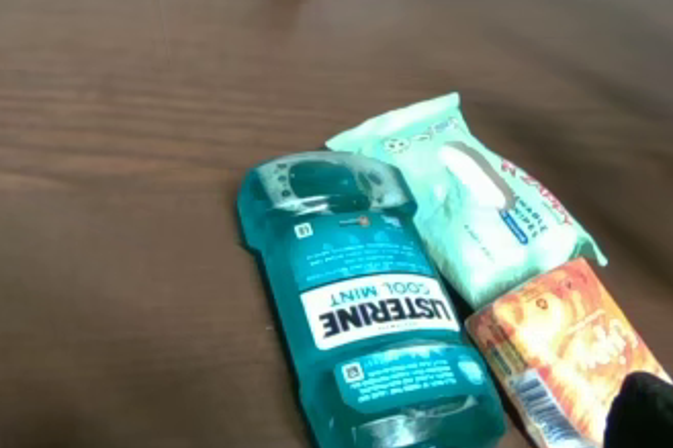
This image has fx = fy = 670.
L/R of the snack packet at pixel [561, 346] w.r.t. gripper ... Right
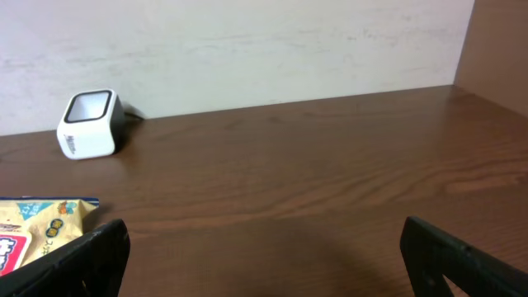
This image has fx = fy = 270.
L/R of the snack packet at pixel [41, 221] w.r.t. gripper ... Left
